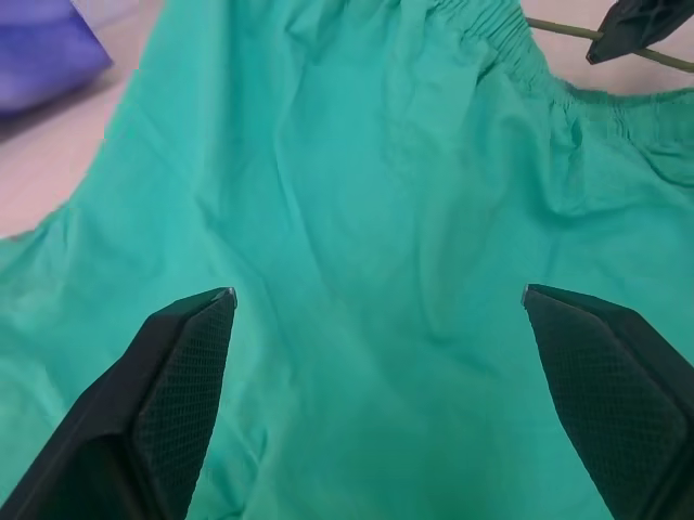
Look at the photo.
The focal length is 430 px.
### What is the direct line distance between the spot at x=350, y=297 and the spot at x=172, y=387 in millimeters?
around 126 mm

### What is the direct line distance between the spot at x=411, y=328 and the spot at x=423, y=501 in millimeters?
around 65 mm

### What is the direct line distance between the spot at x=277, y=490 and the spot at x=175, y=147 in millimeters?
around 166 mm

